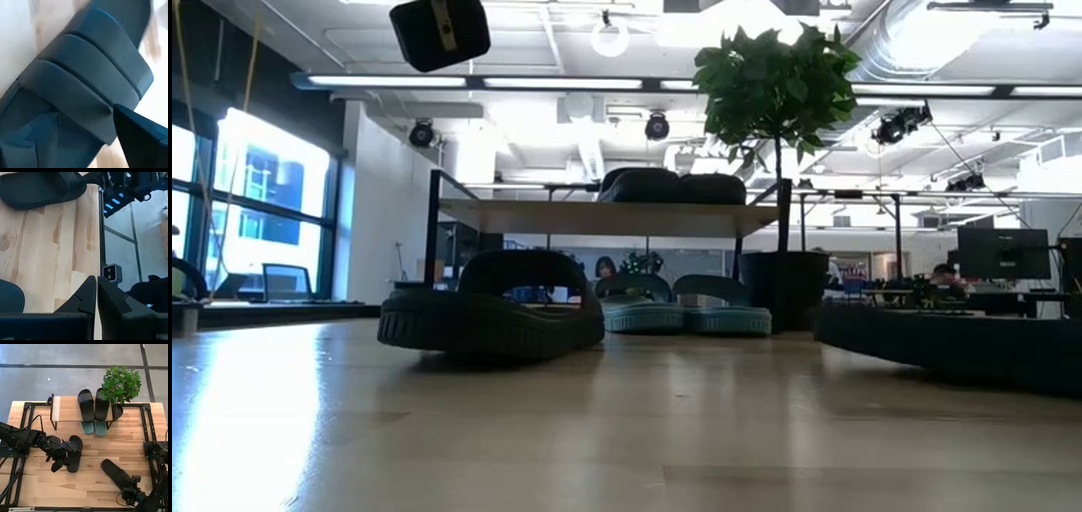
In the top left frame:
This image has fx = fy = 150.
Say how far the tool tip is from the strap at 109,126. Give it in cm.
1.7 centimeters
